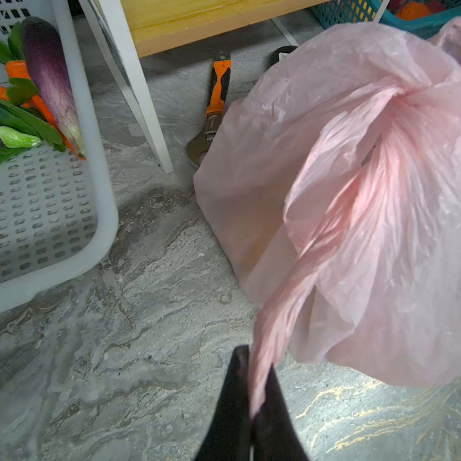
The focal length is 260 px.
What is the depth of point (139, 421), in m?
0.23
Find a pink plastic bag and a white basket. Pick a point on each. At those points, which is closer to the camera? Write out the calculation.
Pink plastic bag: at (369, 197), depth ≈ 10.2 cm
White basket: at (23, 219), depth ≈ 27.7 cm
Compare the depths: 10.2 < 27.7
Answer: pink plastic bag
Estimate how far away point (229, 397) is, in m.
0.07
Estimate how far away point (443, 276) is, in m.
0.11
